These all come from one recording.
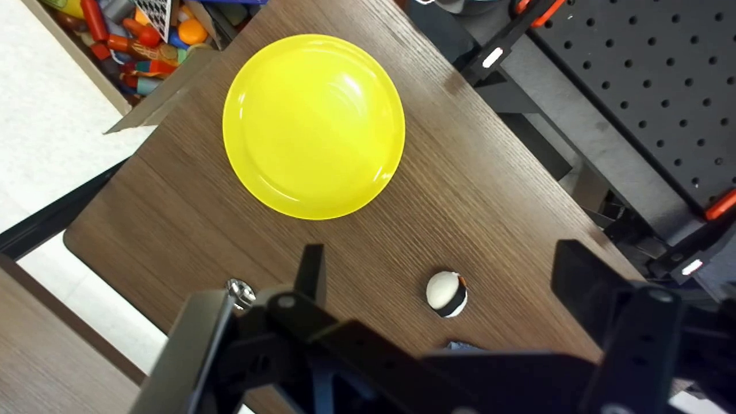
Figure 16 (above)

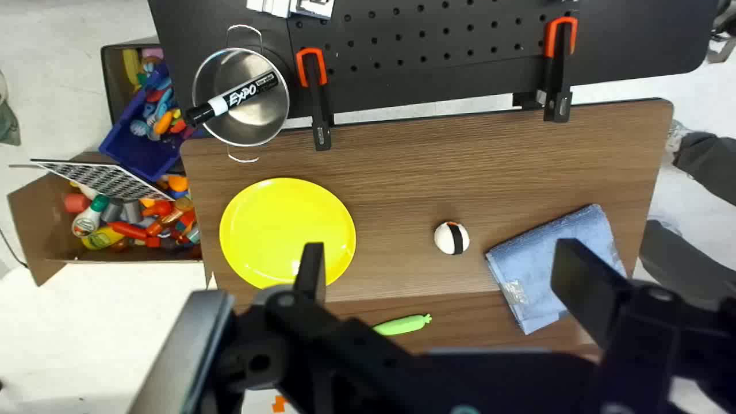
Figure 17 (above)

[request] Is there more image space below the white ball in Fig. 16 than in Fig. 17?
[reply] No
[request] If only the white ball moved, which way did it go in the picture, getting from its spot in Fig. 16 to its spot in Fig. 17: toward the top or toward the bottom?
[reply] Toward the top
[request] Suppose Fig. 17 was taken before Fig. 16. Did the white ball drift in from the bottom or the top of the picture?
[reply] The top
